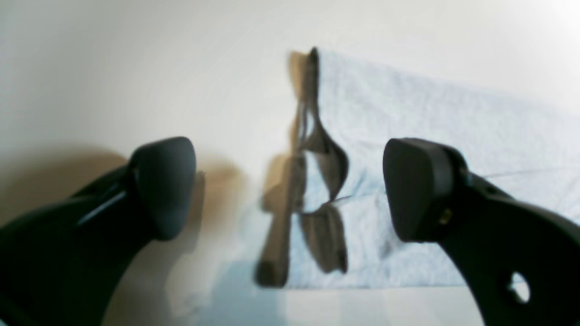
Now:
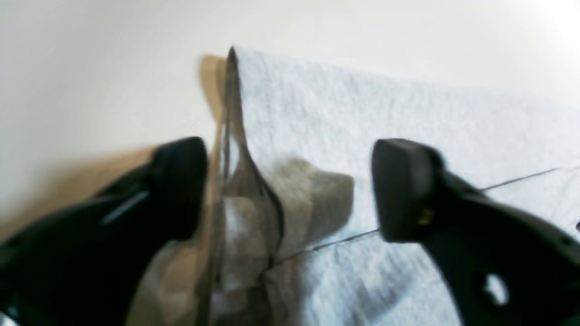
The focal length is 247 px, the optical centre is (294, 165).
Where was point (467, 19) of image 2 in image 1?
[470, 50]
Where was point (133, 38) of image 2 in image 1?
[246, 68]
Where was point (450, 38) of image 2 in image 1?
[456, 65]
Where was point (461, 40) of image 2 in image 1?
[465, 66]
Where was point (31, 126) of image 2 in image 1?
[192, 119]
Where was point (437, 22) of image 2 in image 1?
[446, 53]
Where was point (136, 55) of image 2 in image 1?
[247, 79]
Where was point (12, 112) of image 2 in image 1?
[183, 111]
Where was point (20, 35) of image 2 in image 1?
[187, 67]
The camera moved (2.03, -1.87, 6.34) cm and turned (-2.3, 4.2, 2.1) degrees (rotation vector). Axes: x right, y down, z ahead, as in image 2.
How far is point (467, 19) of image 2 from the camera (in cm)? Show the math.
In image 1: (470, 50)
Lens distortion: small
Corrected for the turn = (470, 50) rotated by (2.3, -4.2, -2.1) degrees = (443, 38)
Shift in x = 443 − 467 = -24 px
Pixels from centre = 443 − 294 = 149 px
Depth = (focal length × move right − pixels from centre × move ahead) / shift = (247 × 2.03 − 149 × 6.34) / (-24) = (501.41 − 944.66) / (-24) = -443.25 / (-24) = 18.5 cm
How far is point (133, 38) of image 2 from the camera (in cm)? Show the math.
In image 1: (246, 68)
Lens distortion: small
Corrected for the turn = (246, 68) rotated by (2.3, -4.2, -2.1) degrees = (222, 57)
Shift in x = 222 − 133 = 89 px
Pixels from centre = 222 − 294 = -72 px
Depth = (focal length × move right − pixels from centre × move ahead) / shift = (247 × 2.03 − (-72) × 6.34) / 89 = (501.41 − (-456.48)) / 89 = 957.89 / 89 = 10.8 cm
